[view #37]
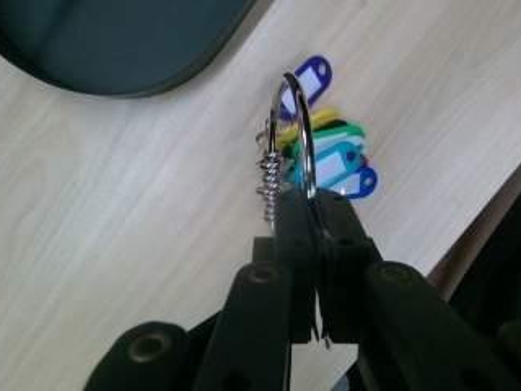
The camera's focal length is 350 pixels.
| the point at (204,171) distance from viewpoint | 22.9 centimetres |
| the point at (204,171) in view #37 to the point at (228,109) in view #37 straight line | 4.2 centimetres |
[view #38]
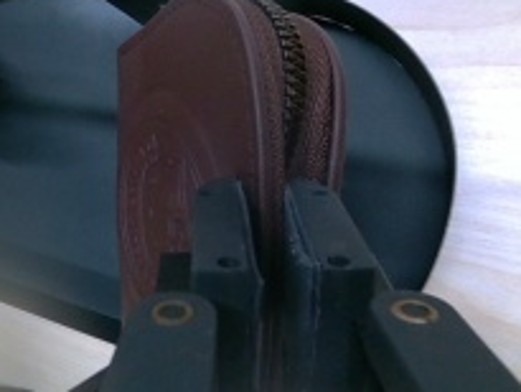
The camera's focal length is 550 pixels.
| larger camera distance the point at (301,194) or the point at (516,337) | The point at (516,337) |
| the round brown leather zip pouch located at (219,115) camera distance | 11.8 centimetres |
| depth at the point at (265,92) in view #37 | 22.0 centimetres |
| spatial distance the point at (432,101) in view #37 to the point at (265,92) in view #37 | 10.8 centimetres |
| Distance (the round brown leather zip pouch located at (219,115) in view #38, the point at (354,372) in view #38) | 6.1 centimetres |
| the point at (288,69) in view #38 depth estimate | 11.0 centimetres |
